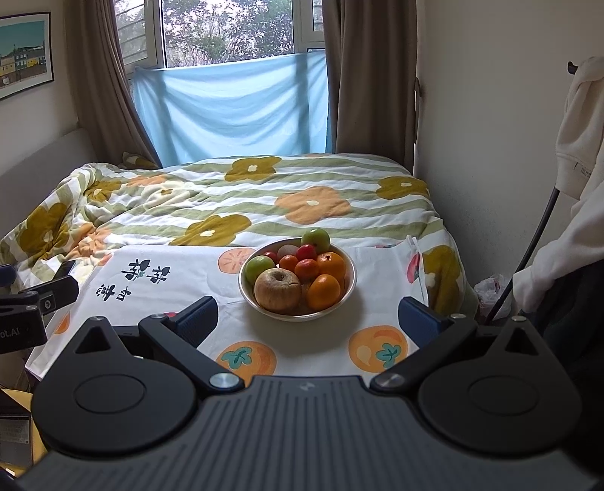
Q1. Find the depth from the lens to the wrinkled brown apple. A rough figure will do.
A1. 40 cm.

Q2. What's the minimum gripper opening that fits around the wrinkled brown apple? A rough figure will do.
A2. 7 cm.

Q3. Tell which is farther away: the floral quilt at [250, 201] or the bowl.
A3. The floral quilt.

